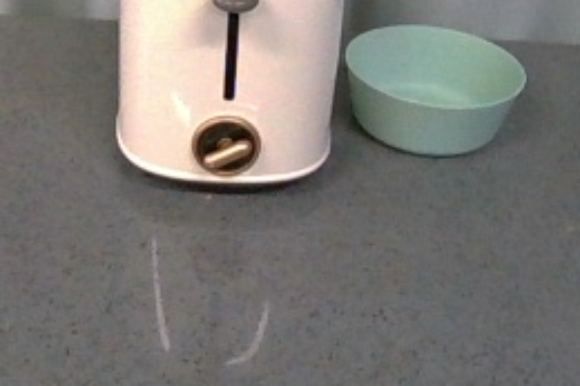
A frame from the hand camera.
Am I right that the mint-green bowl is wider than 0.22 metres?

No

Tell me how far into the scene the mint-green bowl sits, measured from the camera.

0.561 metres

